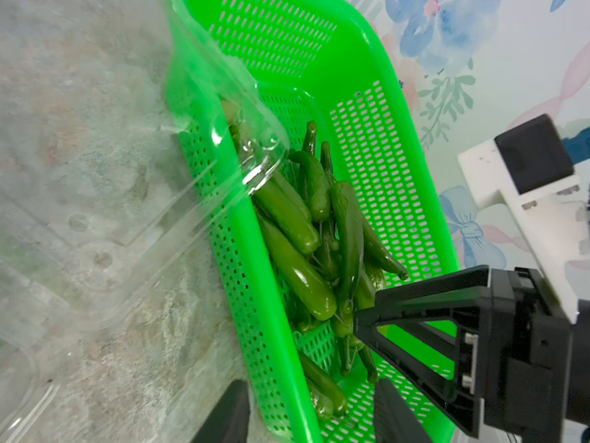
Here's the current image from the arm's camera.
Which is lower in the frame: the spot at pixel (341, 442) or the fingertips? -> The spot at pixel (341, 442).
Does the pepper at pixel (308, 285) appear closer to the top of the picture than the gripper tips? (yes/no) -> Yes.
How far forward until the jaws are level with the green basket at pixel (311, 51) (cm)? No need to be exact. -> 32 cm.
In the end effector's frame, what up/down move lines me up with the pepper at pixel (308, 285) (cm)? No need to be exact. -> Down 6 cm.
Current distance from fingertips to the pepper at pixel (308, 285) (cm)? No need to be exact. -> 13 cm.
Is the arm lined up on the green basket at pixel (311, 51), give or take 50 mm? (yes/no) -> No.
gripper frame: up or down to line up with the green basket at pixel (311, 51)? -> Up.
